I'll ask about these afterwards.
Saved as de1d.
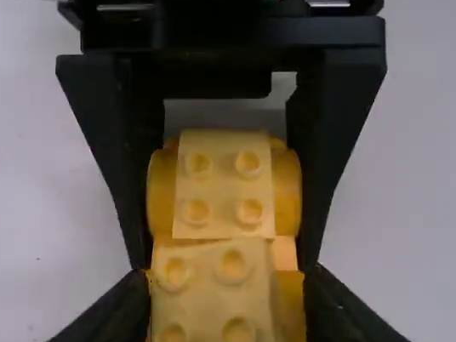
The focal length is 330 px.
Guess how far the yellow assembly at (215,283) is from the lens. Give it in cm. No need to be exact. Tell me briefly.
9 centimetres, roughly.
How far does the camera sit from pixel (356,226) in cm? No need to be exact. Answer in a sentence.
Pixel (356,226) sits about 14 centimetres away.
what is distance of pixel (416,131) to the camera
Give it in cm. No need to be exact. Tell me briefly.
About 17 centimetres.
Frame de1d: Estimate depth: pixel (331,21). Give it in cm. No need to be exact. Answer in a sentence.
Its depth is about 9 centimetres.
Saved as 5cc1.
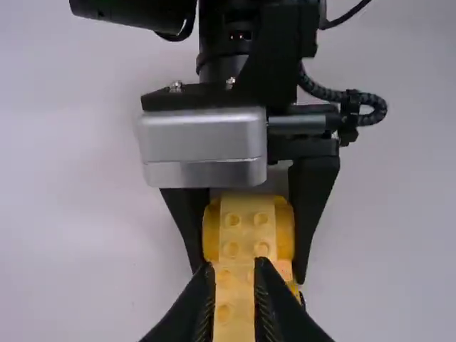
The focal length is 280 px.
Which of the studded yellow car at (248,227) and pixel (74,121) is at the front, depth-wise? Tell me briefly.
The studded yellow car at (248,227).
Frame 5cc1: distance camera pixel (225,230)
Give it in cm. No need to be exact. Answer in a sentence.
The camera is 16 centimetres from pixel (225,230).
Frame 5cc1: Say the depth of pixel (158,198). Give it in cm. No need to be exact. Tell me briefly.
21 centimetres from the camera.
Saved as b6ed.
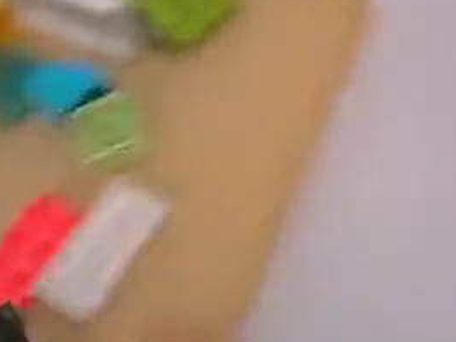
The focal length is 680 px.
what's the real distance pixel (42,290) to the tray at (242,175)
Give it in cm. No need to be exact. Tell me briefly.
Roughly 11 centimetres.
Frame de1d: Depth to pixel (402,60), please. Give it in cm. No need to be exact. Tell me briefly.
Depth: 19 centimetres.
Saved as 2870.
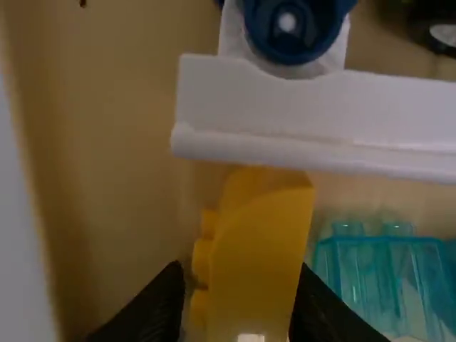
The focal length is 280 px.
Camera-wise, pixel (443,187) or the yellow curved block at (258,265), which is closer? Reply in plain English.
The yellow curved block at (258,265), by the look of it.
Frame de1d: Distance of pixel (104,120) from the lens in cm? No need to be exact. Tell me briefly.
Looks like 10 centimetres.
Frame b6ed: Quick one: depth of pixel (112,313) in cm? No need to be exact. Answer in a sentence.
It's about 35 centimetres away.
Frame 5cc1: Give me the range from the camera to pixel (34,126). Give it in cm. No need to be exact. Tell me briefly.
Approximately 26 centimetres.
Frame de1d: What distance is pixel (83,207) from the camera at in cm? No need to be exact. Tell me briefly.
Estimated at 15 centimetres.
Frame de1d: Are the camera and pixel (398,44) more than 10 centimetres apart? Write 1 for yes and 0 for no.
1
